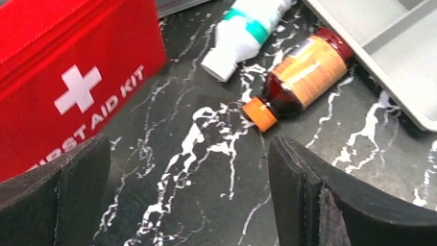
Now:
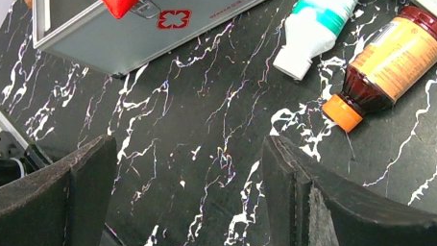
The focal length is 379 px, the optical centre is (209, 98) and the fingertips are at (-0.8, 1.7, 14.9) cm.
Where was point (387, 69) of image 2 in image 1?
[302, 79]
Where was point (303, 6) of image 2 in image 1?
[235, 14]
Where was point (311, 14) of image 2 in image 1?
[241, 23]
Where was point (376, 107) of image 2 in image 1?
[288, 111]
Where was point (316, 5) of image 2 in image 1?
[246, 15]
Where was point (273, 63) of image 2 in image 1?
[201, 64]
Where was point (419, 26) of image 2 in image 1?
[330, 45]
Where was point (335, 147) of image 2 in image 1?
[250, 145]
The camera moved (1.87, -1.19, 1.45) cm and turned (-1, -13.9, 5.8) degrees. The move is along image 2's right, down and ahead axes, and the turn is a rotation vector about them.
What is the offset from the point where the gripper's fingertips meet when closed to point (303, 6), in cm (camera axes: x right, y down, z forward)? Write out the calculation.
In image 1: (235, 14)
Lens distortion: small
Corrected for the turn = (235, 14) rotated by (1, 13.9, -5.8) degrees = (321, -4)
Parallax in x = 321 - 303 = 18 px
Pixels from centre = 321 - 209 = 112 px
Depth = (focal length * move right - pixels from centre * move ahead) / parallax = (379 * 1.87 - 112 * 1.45) / 18 = (708.73 - 162.4) / 18 = 546.33 / 18 = 30.4 cm
Right of the camera = (x - centre x) * depth / focal length = (303 - 209) * 30.4 / 379 = 7.5 cm
Down from the camera = (y - centre y) * depth / focal length = (6 - 98) * 30.4 / 379 = -7.4 cm
From the fingertips = (right, down, depth) - fingertips = (7.5, -7.4, 30.4) - (-0.8, 1.7, 14.9) = (8.3, -9.1, 15.5) cm
Between the fingers? no
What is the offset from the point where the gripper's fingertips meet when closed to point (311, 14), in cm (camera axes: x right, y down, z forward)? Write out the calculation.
In image 1: (241, 23)
Lens distortion: small
Corrected for the turn = (241, 23) rotated by (1, 13.9, -5.8) degrees = (329, 4)
Parallax in x = 329 - 311 = 18 px
Pixels from centre = 329 - 209 = 120 px
Depth = (focal length * move right - pixels from centre * move ahead) / parallax = (379 * 1.87 - 120 * 1.45) / 18 = (708.73 - 174) / 18 = 534.73 / 18 = 29.7 cm
Right of the camera = (x - centre x) * depth / focal length = (311 - 209) * 29.7 / 379 = 8.0 cm
Down from the camera = (y - centre y) * depth / focal length = (14 - 98) * 29.7 / 379 = -6.6 cm
From the fingertips = (right, down, depth) - fingertips = (8.0, -6.6, 29.7) - (-0.8, 1.7, 14.9) = (8.8, -8.3, 14.8) cm
Between the fingers? no
